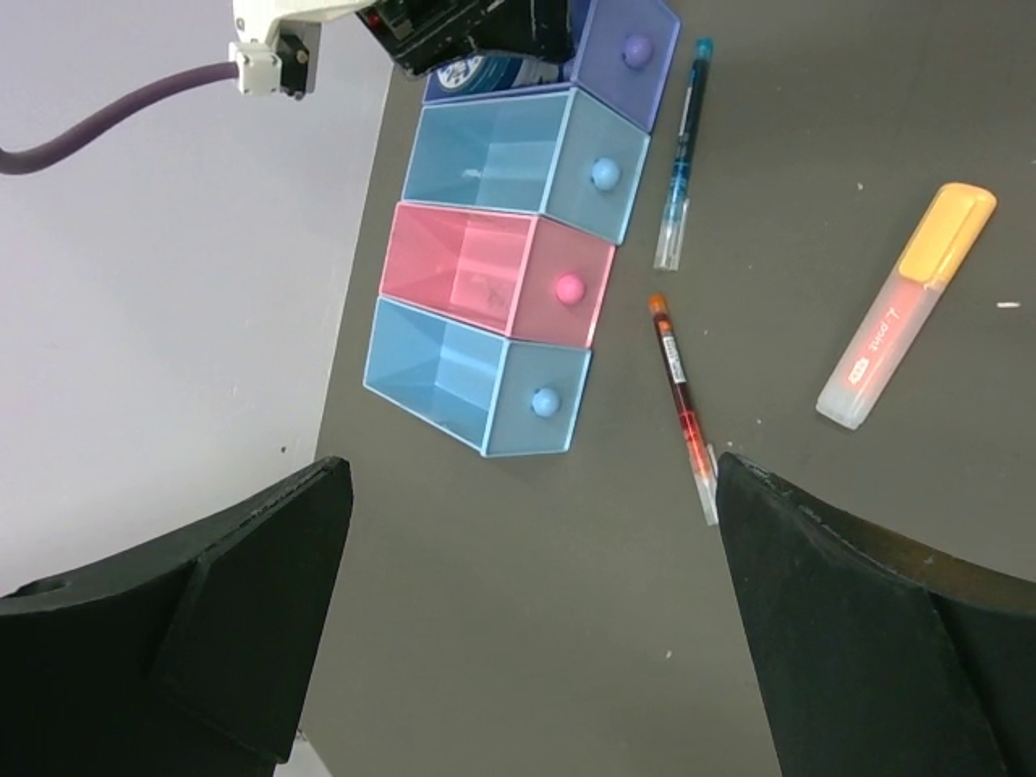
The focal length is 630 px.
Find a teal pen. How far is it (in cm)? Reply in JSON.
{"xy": [674, 219], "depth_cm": 38.9}
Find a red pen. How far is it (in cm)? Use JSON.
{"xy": [703, 468], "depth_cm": 35.8}
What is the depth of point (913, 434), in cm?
29.0
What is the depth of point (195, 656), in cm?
8.3
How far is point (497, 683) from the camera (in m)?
0.472
